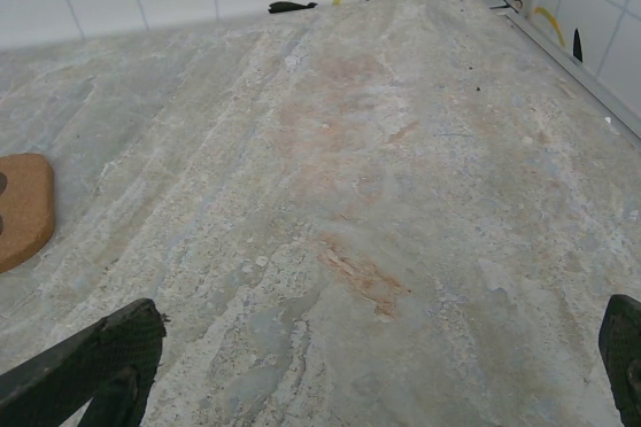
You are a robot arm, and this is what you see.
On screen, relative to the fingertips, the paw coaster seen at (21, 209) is higher.
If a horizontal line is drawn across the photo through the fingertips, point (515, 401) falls below it.
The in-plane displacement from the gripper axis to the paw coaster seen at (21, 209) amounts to 192 mm left and 56 mm down.
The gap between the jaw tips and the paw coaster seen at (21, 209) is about 238 mm.
